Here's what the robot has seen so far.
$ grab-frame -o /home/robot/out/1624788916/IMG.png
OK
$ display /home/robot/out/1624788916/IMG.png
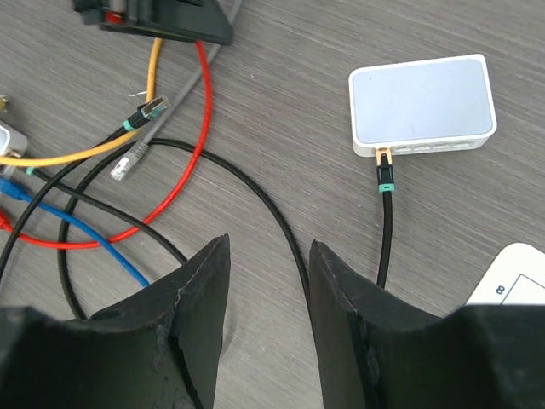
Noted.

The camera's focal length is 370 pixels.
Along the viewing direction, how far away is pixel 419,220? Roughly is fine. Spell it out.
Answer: thirty centimetres
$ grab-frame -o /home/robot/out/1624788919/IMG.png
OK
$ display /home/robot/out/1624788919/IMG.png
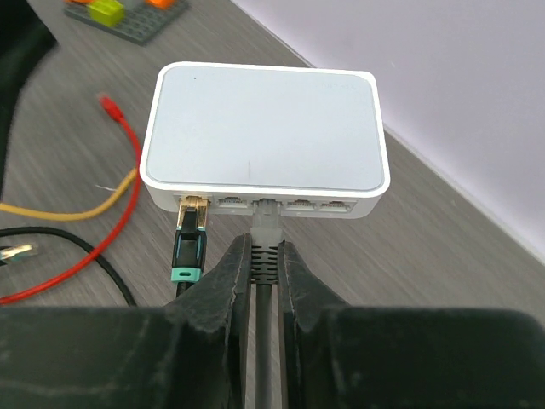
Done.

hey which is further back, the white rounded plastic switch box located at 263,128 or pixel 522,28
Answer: pixel 522,28
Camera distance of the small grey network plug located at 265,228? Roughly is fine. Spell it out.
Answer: fifteen centimetres
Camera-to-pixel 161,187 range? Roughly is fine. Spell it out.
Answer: fifteen centimetres
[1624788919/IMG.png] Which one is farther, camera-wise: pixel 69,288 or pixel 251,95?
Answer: pixel 69,288
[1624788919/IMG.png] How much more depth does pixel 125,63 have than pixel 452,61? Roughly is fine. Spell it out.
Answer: eight centimetres
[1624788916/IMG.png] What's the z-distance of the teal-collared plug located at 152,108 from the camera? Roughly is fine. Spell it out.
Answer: thirty-two centimetres
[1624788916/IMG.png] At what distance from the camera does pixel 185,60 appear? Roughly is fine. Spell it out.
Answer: thirty-six centimetres
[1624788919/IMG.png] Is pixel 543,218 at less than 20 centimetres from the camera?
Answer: no
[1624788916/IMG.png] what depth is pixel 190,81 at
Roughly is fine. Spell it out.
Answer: thirty-five centimetres
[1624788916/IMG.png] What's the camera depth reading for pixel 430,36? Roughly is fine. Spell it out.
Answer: thirty-one centimetres
